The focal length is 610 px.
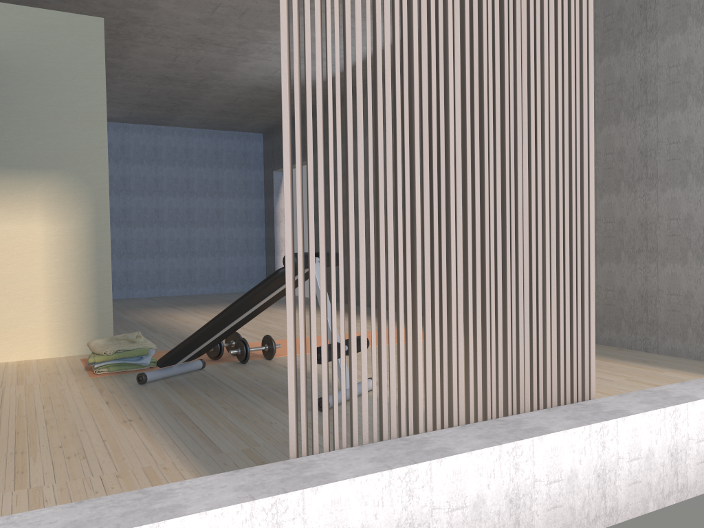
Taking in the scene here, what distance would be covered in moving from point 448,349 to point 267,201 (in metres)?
9.08

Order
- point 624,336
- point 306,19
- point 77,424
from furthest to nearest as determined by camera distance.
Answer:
point 624,336
point 77,424
point 306,19

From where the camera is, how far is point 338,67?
1556 mm

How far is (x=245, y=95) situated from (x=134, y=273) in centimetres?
360

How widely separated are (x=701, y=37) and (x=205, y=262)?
26.5 feet

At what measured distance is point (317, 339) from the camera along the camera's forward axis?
504 centimetres

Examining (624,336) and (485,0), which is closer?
(485,0)

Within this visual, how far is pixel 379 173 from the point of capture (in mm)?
1624

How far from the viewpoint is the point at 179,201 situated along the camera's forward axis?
10031 mm

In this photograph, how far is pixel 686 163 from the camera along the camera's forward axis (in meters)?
3.94

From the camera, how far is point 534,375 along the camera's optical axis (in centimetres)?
190

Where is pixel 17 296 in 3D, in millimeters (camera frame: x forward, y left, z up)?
(4327, 2374, -232)

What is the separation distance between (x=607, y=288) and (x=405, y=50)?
11.2 ft

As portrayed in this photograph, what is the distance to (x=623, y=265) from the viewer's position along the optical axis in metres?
4.37

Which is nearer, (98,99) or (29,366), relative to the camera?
(29,366)

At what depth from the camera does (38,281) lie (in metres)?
4.39

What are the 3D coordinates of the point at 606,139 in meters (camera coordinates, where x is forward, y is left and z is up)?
(4.47, -1.87, 0.91)

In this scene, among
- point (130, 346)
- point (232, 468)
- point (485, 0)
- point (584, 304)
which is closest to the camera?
point (485, 0)

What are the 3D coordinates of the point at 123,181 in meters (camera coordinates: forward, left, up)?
(9.62, 3.61, 1.31)

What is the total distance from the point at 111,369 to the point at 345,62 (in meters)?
2.94

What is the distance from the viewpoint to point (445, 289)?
68.1 inches

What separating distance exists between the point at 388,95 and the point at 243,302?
5.94 feet

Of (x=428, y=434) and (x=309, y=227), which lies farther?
(x=428, y=434)
